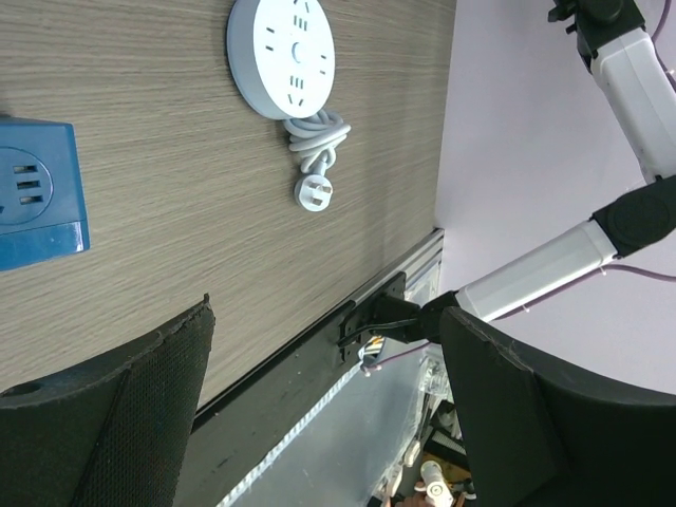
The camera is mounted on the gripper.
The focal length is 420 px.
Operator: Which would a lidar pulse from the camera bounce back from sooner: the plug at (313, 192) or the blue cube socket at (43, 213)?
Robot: the blue cube socket
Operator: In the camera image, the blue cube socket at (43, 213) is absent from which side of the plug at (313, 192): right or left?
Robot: right
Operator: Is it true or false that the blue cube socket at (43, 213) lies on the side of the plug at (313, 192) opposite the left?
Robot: false
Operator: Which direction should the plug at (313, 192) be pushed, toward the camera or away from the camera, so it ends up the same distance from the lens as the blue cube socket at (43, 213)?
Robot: toward the camera
